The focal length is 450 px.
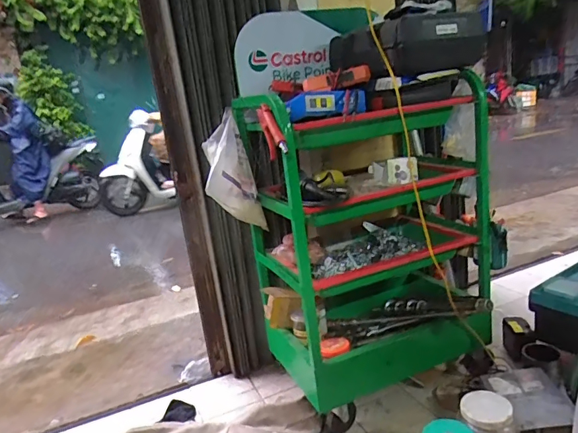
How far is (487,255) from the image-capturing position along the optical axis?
129.5 cm

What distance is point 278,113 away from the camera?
0.99 m

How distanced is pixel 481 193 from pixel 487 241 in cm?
14.4

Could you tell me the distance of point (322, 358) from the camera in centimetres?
121.7

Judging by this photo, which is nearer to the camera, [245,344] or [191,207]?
[191,207]

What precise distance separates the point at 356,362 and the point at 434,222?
54.2cm

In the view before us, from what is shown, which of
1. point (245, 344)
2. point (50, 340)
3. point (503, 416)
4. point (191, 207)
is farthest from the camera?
point (50, 340)

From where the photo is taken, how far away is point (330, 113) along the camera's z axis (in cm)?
110.5

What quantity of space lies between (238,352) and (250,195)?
65.8cm

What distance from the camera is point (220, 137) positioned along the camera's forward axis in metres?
1.20

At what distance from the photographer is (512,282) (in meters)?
2.03

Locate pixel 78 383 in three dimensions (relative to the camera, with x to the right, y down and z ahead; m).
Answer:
(-0.744, 0.591, 1.607)

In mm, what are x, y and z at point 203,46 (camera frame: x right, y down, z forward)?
(-234, -467, 1248)

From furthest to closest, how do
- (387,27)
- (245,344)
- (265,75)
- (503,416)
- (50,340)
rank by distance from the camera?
(50,340), (245,344), (265,75), (387,27), (503,416)

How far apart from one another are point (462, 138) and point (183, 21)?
0.81 m

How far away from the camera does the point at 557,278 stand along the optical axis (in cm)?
127.0

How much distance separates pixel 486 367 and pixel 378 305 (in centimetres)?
37.8

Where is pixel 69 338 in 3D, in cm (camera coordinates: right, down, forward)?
(-98.0, 54.7, 203.3)

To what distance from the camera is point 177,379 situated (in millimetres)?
1585

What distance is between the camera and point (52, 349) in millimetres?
1965

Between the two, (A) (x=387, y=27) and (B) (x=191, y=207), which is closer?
(A) (x=387, y=27)

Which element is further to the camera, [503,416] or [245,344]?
[245,344]

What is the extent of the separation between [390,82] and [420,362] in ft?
2.47
